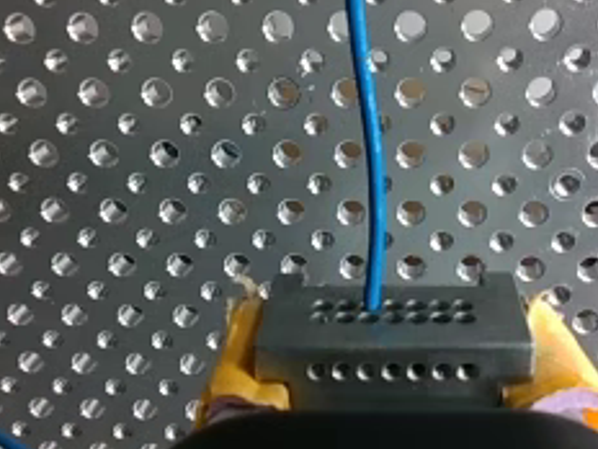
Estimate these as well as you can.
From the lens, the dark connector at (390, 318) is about 4.8 in away.
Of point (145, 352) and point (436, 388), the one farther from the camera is point (145, 352).
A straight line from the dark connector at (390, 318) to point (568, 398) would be 1.2 in long.
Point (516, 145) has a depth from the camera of 9.4 in.
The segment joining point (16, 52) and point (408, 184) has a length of 5.1 in.
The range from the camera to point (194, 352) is 11.2 in.
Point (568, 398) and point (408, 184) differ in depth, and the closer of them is point (568, 398).
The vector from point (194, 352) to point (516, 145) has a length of 5.3 in.
